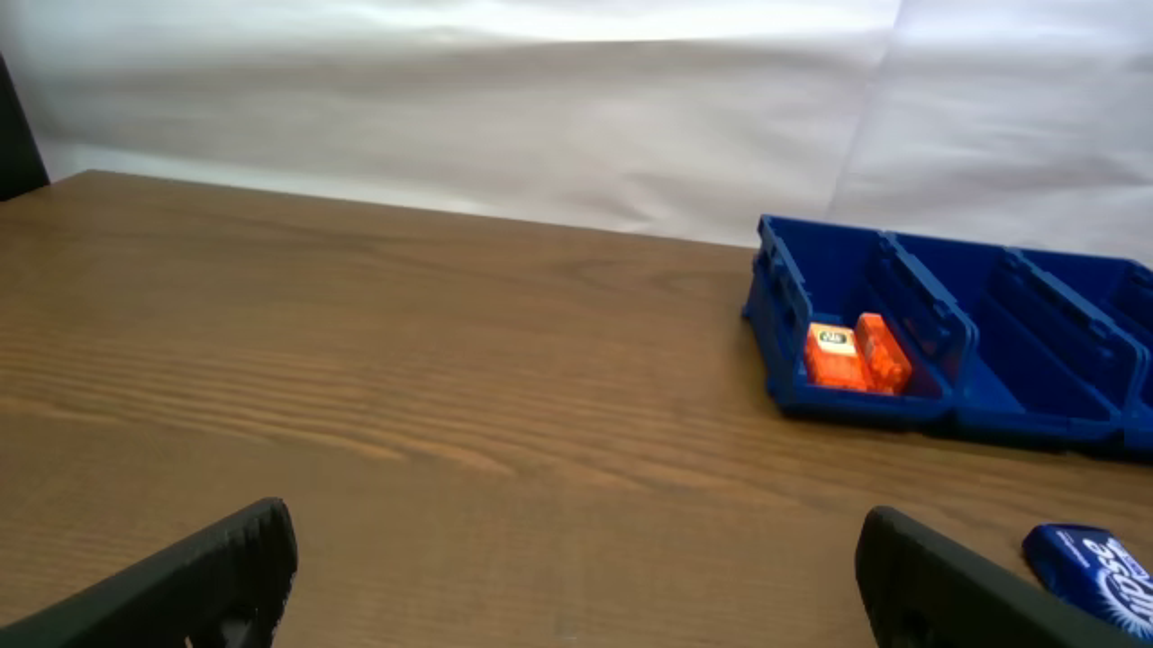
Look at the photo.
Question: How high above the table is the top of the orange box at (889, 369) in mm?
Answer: 47

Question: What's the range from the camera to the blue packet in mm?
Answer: 270

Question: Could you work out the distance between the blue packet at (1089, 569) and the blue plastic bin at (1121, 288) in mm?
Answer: 297

